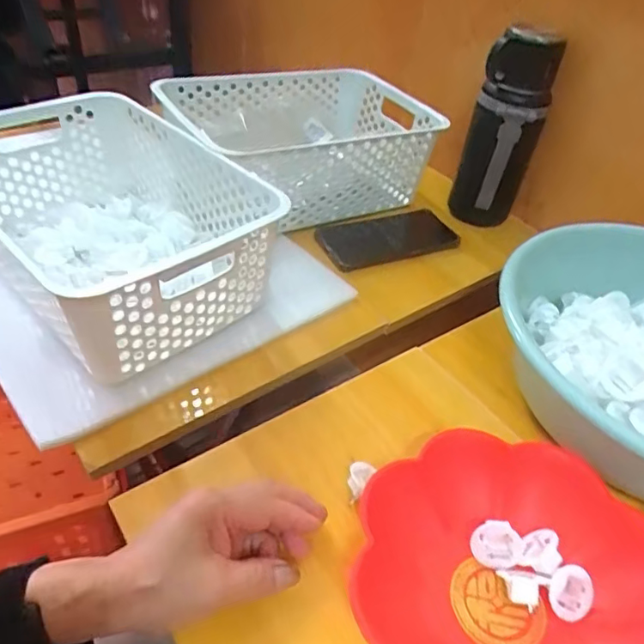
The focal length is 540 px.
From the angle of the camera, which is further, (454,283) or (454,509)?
(454,283)

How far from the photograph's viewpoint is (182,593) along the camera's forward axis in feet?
0.945

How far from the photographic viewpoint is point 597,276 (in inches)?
19.70

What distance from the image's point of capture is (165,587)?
11.27 inches

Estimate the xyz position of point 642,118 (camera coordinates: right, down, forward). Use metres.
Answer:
(0.373, -0.237, 0.630)

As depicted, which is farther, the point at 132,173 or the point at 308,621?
the point at 132,173

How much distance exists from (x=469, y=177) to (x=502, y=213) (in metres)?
0.071

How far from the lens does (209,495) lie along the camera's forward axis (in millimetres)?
316

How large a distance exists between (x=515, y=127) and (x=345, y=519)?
46.9 centimetres

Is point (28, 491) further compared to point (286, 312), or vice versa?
point (28, 491)

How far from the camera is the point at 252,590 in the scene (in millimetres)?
308

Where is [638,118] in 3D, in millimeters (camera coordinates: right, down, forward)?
(369, -238, 632)

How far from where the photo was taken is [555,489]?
0.384m

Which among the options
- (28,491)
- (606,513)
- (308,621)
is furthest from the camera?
(28,491)

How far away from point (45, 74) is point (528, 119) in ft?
2.703

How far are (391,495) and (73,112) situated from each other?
0.494 metres

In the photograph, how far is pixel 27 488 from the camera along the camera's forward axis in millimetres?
892

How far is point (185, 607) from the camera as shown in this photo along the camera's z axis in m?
0.290

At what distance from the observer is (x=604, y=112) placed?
0.646 m

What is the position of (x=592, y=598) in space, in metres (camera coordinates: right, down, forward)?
(0.174, 0.178, 0.349)

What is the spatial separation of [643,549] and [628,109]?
1.663ft

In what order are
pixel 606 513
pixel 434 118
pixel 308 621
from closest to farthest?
pixel 308 621 → pixel 606 513 → pixel 434 118

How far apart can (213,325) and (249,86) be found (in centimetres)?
40.8
